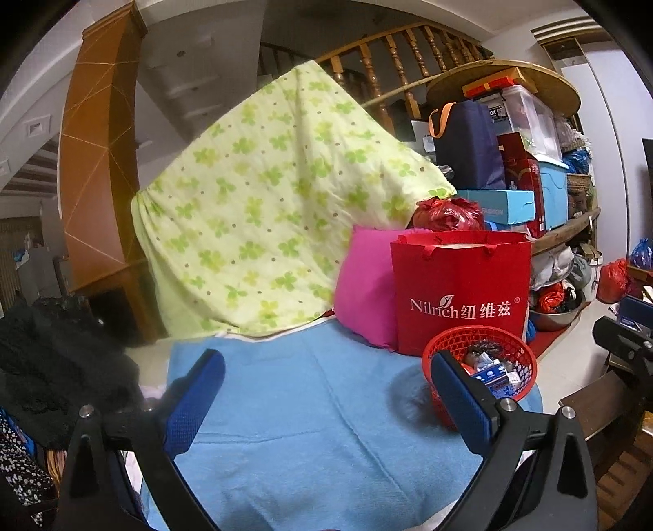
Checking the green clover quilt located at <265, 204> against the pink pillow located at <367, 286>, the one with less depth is the pink pillow.
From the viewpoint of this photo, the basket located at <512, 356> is 41.3 cm away.
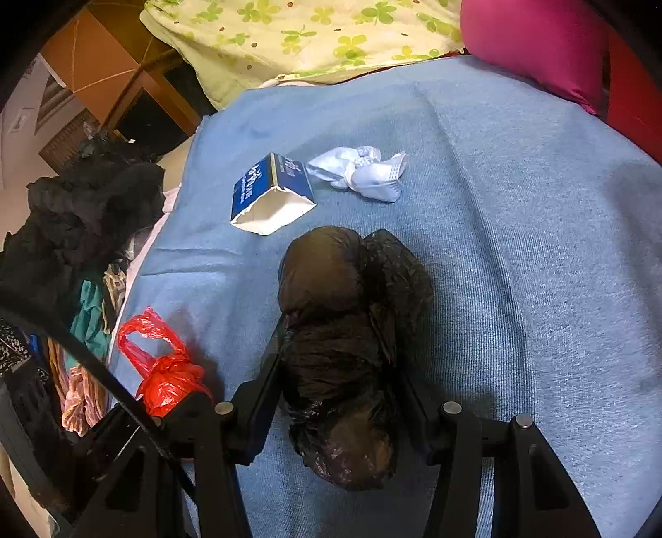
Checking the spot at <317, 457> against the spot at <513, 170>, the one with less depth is the spot at <317, 457>.
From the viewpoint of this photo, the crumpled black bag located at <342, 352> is 9.4 cm away.
